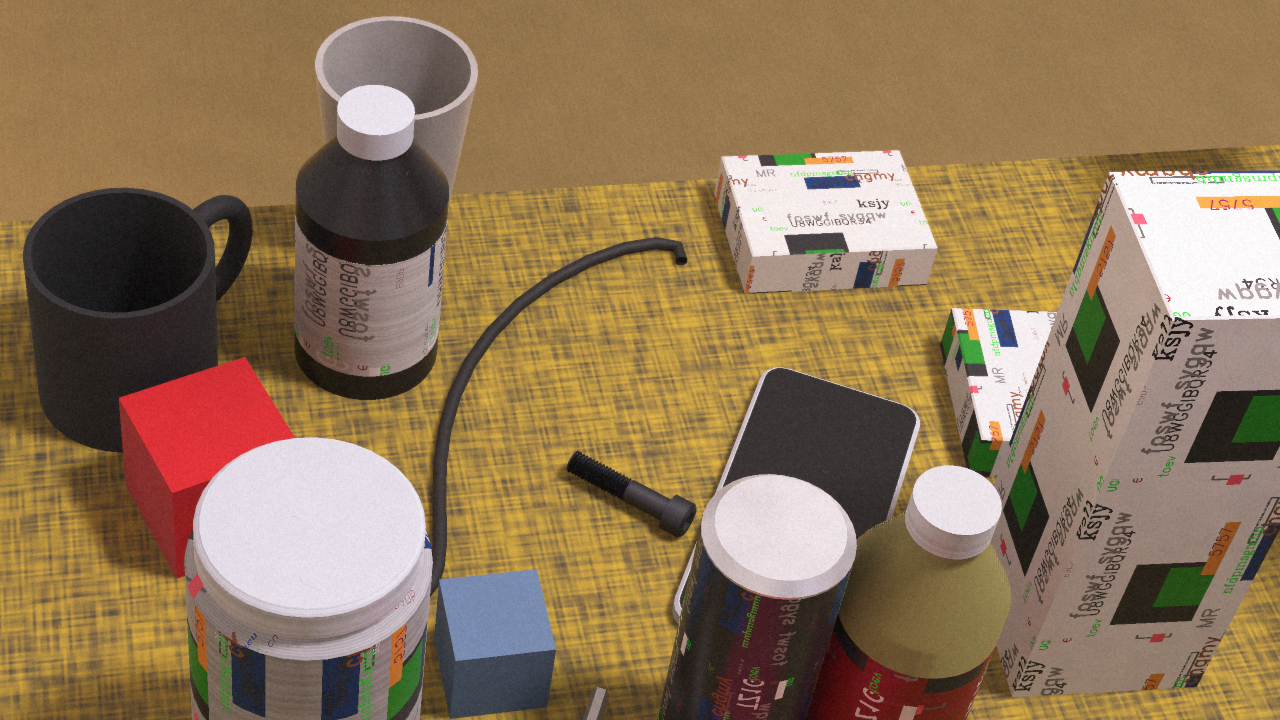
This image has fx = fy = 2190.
- closer to camera (the jar located at (308, 587) vs the mug located at (119, 274)): jar
- Euclidean the spot at pixel (321, 250)–the mug located at (119, 274) (m): 0.10
- closest to lens, the bottle located at (369, 251) or the spot at pixel (1148, 330): spot at pixel (1148, 330)
- the cube located at (494, 643)/the spot at pixel (667, 89) closer to camera: cube located at (494, 643)
- the spot at pixel (321, 250) camera depth (m): 0.87
- distance camera to the spot at pixel (445, 593) (m): 0.82
- distance between the bottle located at (369, 251) and the cube located at (494, 643) (m): 0.17
- the spot at pixel (271, 201)/the spot at pixel (500, 655) farther from lens: spot at pixel (271, 201)
